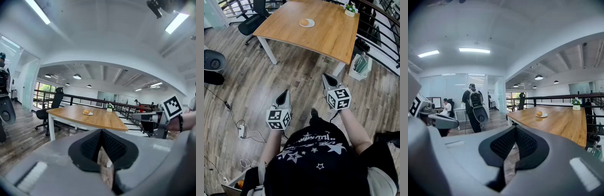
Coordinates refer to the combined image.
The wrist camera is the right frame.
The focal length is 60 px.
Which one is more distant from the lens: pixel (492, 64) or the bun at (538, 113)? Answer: Pixel (492, 64) is the farther one.
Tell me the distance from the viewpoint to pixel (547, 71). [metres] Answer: Somewhere near 3.83 meters.
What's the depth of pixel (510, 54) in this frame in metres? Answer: 2.74 meters, roughly.
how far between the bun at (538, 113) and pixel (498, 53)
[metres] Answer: Roughly 3.32 meters.
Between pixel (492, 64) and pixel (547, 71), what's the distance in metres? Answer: 4.36 meters
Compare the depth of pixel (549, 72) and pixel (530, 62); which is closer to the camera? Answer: Pixel (530, 62) is closer.
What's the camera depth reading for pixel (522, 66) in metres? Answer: It's about 1.98 meters away.
